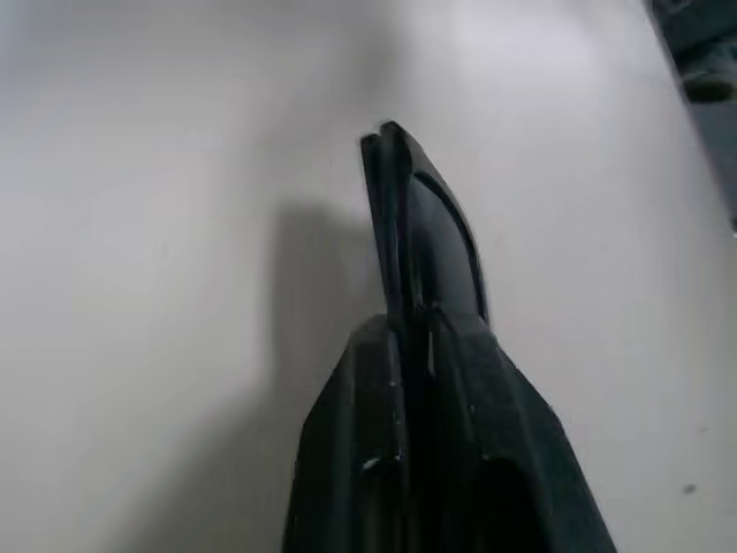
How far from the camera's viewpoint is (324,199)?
12.9 cm

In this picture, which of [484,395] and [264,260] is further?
[264,260]

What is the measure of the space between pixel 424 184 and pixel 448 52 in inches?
3.81

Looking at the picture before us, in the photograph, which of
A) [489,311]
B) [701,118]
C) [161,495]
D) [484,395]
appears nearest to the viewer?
[484,395]

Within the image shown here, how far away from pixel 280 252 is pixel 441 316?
52mm

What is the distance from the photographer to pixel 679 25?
9.06 inches

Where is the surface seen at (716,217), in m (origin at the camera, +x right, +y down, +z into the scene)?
(0.134, -0.024, 0.172)

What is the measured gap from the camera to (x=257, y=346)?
0.350 feet

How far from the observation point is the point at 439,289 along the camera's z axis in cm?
9.6

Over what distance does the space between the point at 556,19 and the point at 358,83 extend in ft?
0.365

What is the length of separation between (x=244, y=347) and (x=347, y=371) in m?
0.042

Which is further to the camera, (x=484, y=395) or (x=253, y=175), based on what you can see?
(x=253, y=175)

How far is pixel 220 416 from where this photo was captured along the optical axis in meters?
0.098

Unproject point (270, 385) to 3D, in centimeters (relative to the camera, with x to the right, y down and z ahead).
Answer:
(-2.2, 2.5, 10.3)

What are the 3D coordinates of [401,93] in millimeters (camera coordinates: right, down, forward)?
(12, -64, 156)

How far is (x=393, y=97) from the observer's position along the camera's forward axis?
0.154m

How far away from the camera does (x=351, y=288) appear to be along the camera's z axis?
0.390ft

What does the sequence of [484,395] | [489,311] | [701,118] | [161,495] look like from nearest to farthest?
[484,395]
[161,495]
[489,311]
[701,118]

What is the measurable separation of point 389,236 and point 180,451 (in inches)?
2.47

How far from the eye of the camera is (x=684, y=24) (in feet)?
0.756

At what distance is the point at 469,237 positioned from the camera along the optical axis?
0.128 meters

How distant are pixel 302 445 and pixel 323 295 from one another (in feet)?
0.185
